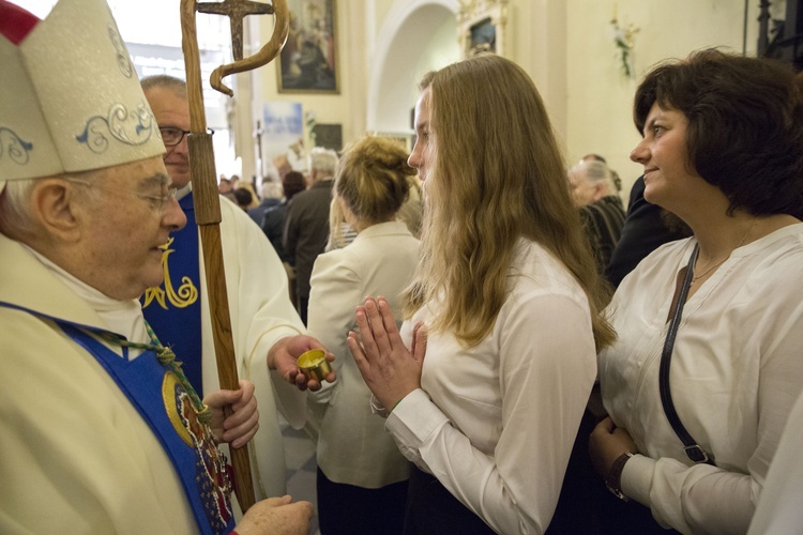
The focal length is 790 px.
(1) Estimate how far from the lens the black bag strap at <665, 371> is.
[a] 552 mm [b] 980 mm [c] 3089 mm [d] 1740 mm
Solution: [b]
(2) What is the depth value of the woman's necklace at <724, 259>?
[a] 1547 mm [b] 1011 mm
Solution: [b]
